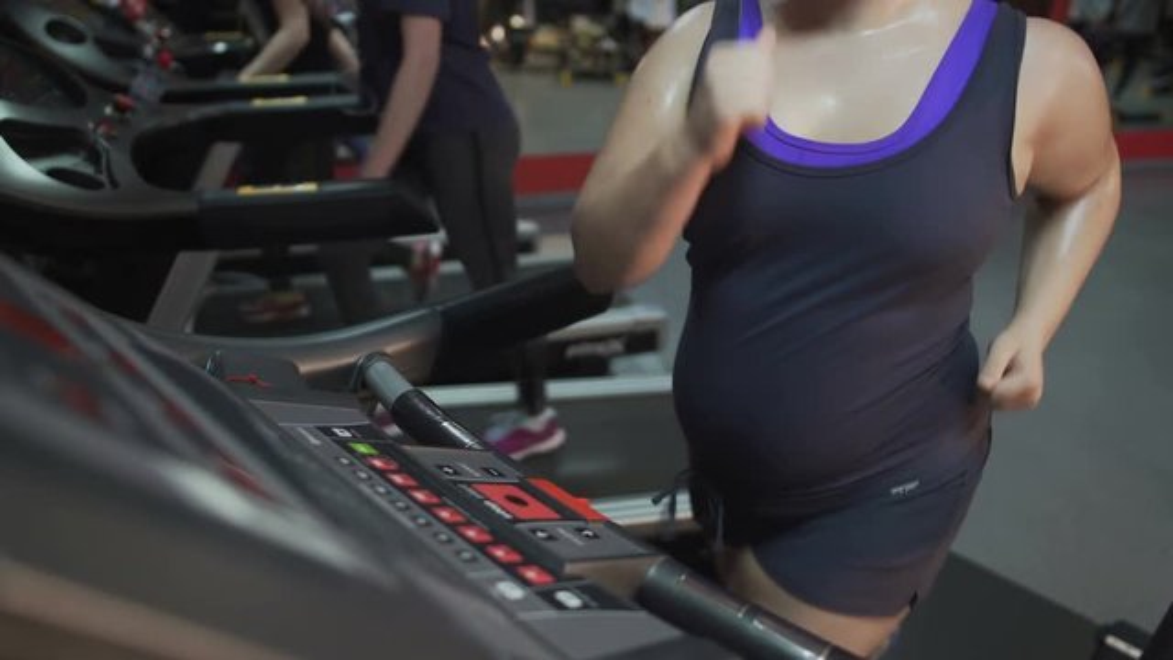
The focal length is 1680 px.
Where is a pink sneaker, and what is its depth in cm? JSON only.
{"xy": [525, 433], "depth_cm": 399.4}
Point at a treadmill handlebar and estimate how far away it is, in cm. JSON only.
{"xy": [418, 330], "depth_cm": 203.0}
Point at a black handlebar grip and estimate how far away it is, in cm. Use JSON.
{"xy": [310, 213], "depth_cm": 268.6}
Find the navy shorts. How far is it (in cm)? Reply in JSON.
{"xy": [853, 538], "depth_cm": 194.4}
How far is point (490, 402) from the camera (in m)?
4.280
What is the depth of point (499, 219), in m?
3.570
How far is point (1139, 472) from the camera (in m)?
3.784
